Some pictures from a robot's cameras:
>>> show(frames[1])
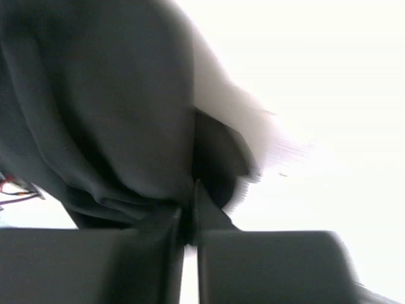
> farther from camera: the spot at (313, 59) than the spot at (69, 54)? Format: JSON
{"result": false}
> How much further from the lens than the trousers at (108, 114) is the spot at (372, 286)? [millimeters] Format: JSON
{"result_mm": 58}
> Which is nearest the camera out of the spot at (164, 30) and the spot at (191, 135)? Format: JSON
{"result": "spot at (164, 30)"}
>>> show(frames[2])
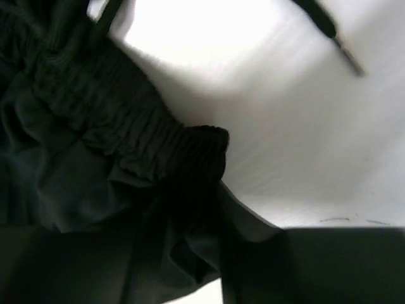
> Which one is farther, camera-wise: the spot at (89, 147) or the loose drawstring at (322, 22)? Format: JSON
{"result": "spot at (89, 147)"}
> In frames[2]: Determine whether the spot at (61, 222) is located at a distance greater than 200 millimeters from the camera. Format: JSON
{"result": false}
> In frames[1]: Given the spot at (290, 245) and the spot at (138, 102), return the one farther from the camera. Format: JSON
{"result": "spot at (138, 102)"}
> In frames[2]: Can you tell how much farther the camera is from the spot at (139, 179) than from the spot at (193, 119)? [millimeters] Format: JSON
{"result_mm": 22}
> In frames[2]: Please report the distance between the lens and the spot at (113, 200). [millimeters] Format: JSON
{"result_mm": 149}
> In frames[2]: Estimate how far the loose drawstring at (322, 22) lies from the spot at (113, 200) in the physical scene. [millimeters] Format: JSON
{"result_mm": 136}
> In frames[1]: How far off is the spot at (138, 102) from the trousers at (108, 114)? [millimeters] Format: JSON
{"result_mm": 24}
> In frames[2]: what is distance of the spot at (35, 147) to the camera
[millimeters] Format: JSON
{"result_mm": 152}
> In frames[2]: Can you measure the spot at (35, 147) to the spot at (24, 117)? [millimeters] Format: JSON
{"result_mm": 21}
